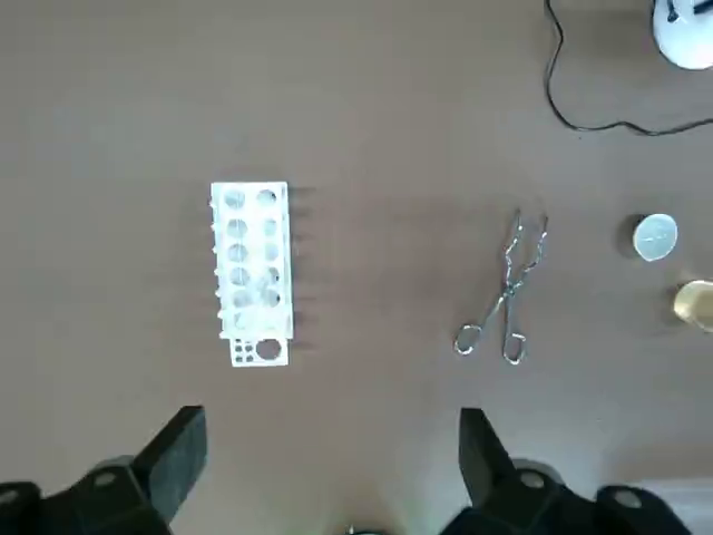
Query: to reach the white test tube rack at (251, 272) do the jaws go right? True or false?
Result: False
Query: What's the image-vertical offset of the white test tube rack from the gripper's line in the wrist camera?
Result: 0.3 inches up
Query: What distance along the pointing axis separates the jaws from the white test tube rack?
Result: Roughly 14.0 inches
